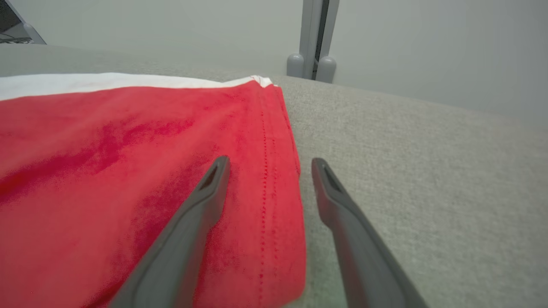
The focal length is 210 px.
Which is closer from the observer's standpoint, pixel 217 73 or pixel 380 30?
pixel 217 73

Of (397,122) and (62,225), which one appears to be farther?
(397,122)

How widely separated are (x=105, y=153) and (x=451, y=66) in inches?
20.76

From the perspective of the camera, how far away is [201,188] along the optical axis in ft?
0.282

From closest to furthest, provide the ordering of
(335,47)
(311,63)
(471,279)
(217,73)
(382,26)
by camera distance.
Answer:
1. (471,279)
2. (217,73)
3. (382,26)
4. (335,47)
5. (311,63)

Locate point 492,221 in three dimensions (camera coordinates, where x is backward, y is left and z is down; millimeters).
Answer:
(-106, -119, 38)

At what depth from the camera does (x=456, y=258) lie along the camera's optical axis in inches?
3.74

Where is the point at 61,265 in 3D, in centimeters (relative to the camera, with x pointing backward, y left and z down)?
(-8.5, 9.1, 4.9)

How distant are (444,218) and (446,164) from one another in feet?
0.139

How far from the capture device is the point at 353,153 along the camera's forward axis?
13.7 cm

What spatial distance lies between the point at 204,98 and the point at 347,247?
0.144 meters

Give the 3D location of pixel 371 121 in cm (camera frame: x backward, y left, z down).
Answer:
(-16.2, -7.7, -2.4)

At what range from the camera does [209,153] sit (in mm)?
129

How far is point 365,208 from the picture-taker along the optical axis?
111 mm

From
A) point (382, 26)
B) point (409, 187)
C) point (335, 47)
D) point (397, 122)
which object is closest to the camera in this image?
point (409, 187)

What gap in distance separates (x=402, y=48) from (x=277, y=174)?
41.2cm

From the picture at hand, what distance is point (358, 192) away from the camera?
11.7cm

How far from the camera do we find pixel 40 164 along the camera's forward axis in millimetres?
114

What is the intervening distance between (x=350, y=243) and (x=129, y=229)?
0.097 metres

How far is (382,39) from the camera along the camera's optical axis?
383 millimetres

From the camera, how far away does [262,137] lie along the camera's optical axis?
13.4 centimetres

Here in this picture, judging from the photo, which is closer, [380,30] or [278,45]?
[380,30]

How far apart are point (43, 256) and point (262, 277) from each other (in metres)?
0.099
